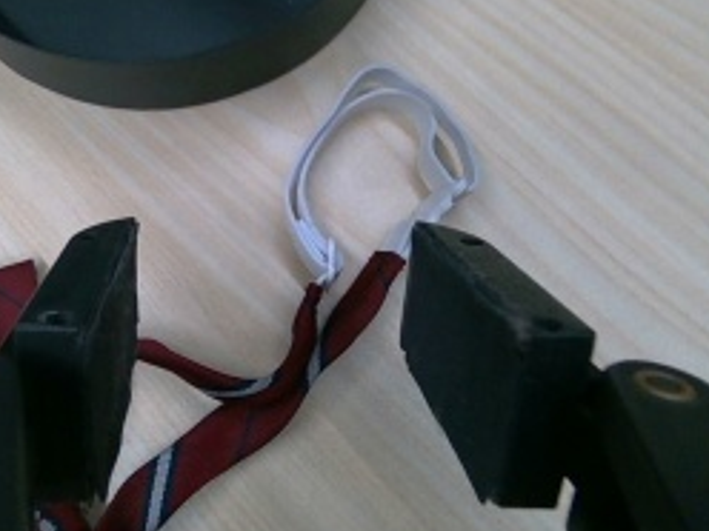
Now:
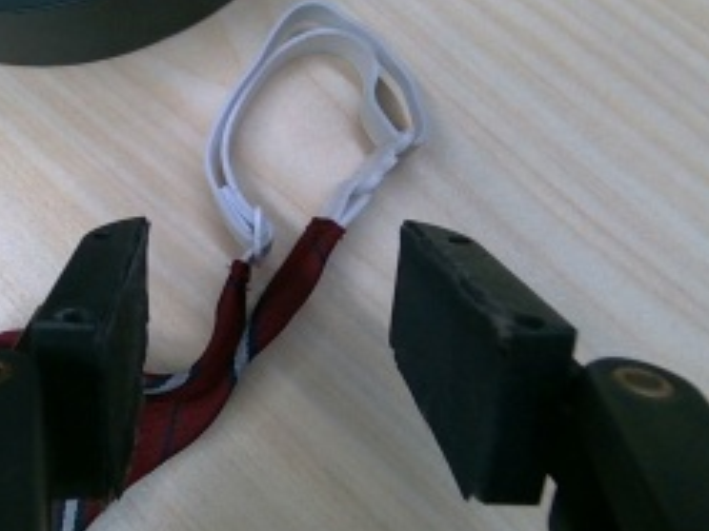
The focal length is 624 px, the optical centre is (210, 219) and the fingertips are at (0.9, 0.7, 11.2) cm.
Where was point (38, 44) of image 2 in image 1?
[136, 90]
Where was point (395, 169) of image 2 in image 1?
[450, 212]
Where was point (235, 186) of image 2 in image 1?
[311, 220]
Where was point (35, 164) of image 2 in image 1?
[129, 194]
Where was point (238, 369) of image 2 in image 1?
[310, 380]
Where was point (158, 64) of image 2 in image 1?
[240, 112]
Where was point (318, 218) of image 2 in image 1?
[380, 252]
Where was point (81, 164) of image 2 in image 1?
[170, 195]
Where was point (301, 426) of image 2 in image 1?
[361, 436]
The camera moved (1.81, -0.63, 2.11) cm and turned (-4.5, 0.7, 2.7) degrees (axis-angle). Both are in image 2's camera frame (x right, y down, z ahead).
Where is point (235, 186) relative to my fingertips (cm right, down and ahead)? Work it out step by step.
Match in image 1: (311, 220)
Lens distortion: small
With the camera's turn undone = (311, 220) rotated by (4.5, -0.7, -2.7) degrees = (302, 166)
Shift in x = 302 − 235 = 67 px
Pixels from centre = 302 − 210 = 92 px
Depth = (focal length × move right − pixels from centre × move ahead) ÷ shift = (624 × 1.81 − 92 × 2.11) ÷ 67 = (1129.44 − 194.12) ÷ 67 = 935.32 ÷ 67 = 14.0 cm
Right of the camera = (x − centre x) × depth ÷ focal length = (235 − 210) × 14.0 ÷ 624 = 0.6 cm
Down from the camera = (y − centre y) × depth ÷ focal length = (186 − 219) × 14.0 ÷ 624 = -0.7 cm
Offset = (right, down, depth) − fingertips = (0.6, -0.7, 14.0) − (0.9, 0.7, 11.2) = (-0.3, -1.4, 2.8) cm
Between the fingers? no
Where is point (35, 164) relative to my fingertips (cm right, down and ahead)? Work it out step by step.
Match in image 1: (129, 194)
Lens distortion: small
With the camera's turn undone = (129, 194) rotated by (4.5, -0.7, -2.7) degrees = (118, 149)
Shift in x = 118 − 35 = 83 px
Pixels from centre = 118 − 210 = -92 px
Depth = (focal length × move right − pixels from centre × move ahead) ÷ shift = (624 × 1.81 − (-92) × 2.11) ÷ 83 = (1129.44 − (-194.12)) ÷ 83 = 1323.56 ÷ 83 = 15.9 cm
Right of the camera = (x − centre x) × depth ÷ focal length = (35 − 210) × 15.9 ÷ 624 = -4.5 cm
Down from the camera = (y − centre y) × depth ÷ focal length = (164 − 219) × 15.9 ÷ 624 = -1.4 cm
Offset = (right, down, depth) − fingertips = (-4.5, -1.4, 15.9) − (0.9, 0.7, 11.2) = (-5.4, -2.1, 4.7) cm
Between the fingers? no
